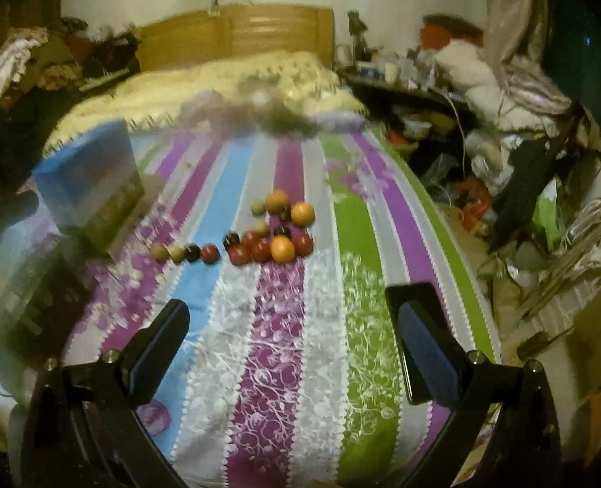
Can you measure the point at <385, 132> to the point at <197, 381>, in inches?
54.0 in or so.
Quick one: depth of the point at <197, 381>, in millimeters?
It's about 222 mm away.
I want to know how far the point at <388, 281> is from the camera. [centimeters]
Depth: 32.7 cm.
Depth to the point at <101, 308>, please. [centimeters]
The depth is 27.0 cm.
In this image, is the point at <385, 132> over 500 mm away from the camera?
Yes
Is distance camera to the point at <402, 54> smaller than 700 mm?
No
